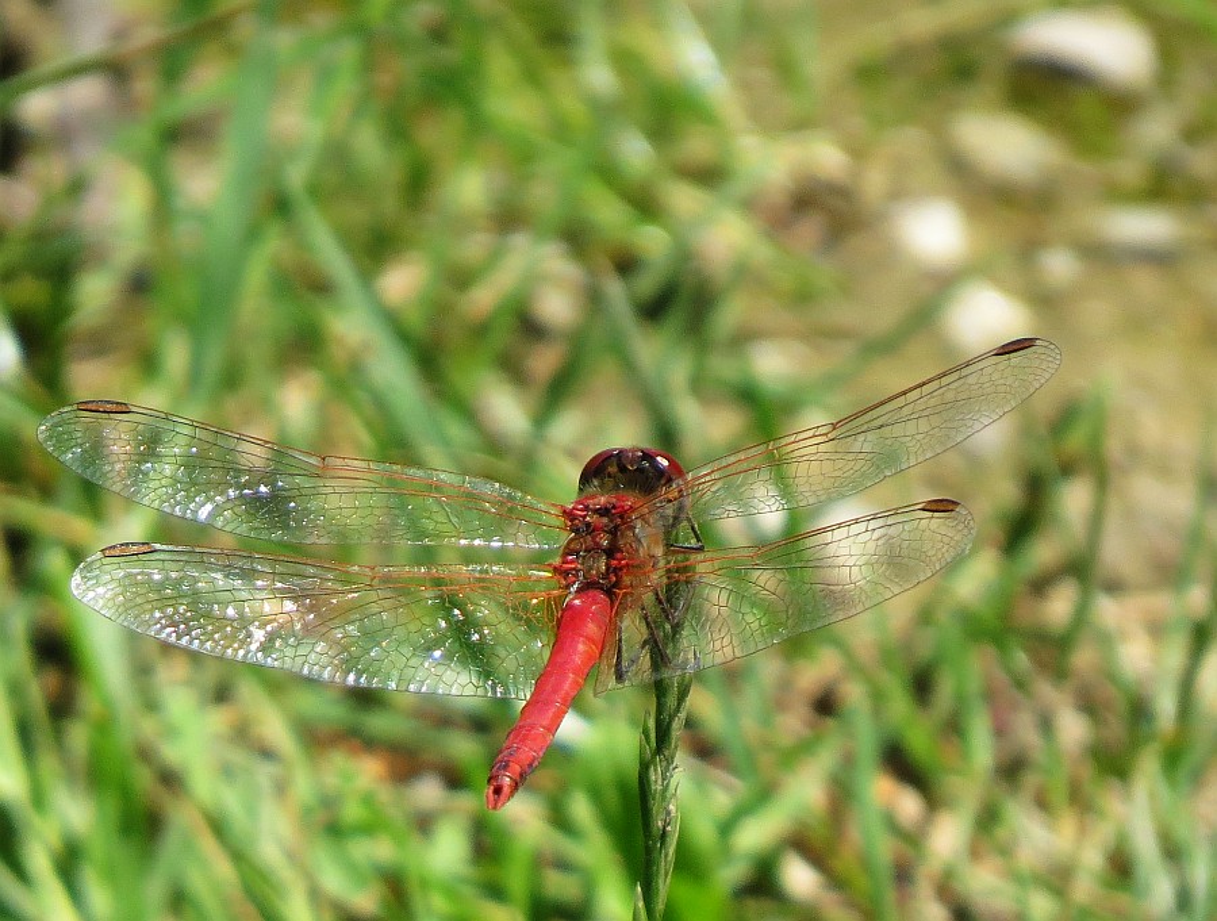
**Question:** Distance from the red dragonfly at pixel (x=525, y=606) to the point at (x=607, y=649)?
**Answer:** The point at (x=607, y=649) and the red dragonfly at pixel (x=525, y=606) are 0.6 cm apart.

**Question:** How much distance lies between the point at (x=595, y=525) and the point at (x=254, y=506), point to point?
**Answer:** The distance from the point at (x=595, y=525) to the point at (x=254, y=506) is 2.1 cm.

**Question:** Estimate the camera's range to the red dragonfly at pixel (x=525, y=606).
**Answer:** Seen from the camera, the red dragonfly at pixel (x=525, y=606) lies at a depth of 11.7 cm.

